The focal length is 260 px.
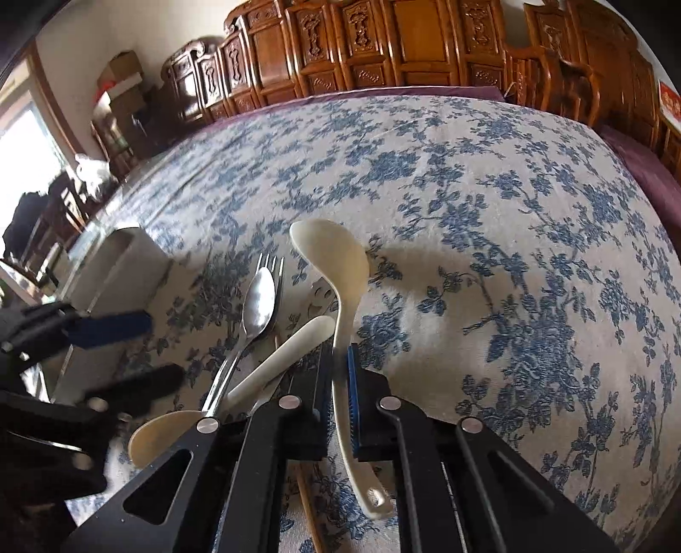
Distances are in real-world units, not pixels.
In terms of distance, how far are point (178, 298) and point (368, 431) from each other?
20.3 centimetres

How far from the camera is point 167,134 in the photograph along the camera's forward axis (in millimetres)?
1334

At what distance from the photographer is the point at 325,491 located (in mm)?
98

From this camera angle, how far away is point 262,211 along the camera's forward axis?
0.240 metres

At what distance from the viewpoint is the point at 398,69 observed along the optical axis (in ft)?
2.501

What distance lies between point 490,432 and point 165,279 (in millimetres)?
281

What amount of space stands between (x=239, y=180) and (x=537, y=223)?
0.330 meters

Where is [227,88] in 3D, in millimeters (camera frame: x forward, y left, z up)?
(1059, 627, 1117)

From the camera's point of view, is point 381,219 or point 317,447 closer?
point 317,447

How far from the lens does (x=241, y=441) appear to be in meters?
0.066

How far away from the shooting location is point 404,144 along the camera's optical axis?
0.849 feet

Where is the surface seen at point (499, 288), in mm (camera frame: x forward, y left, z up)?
(137, -97, -1)

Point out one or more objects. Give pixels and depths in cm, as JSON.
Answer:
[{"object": "fork", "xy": [272, 261], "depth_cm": 19.5}, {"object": "white ladle", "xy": [329, 255], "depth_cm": 14.1}, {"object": "metal spoon", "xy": [259, 297], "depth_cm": 17.0}, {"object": "flowered tablecloth", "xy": [467, 192], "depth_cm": 19.1}]

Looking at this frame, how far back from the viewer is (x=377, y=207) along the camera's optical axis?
203 millimetres

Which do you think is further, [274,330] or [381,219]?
[381,219]

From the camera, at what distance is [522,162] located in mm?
202

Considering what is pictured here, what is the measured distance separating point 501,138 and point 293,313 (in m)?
0.312
